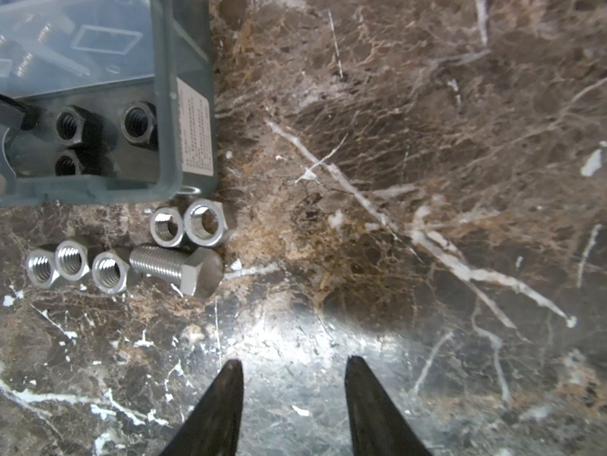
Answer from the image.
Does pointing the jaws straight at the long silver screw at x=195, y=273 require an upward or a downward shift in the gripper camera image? up
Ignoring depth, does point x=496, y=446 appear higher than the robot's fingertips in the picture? no
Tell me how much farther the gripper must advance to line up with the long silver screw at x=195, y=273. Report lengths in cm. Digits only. 4.2
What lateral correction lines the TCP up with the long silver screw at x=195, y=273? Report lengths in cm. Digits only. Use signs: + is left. 4.8
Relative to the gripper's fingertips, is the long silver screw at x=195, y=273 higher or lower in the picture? higher
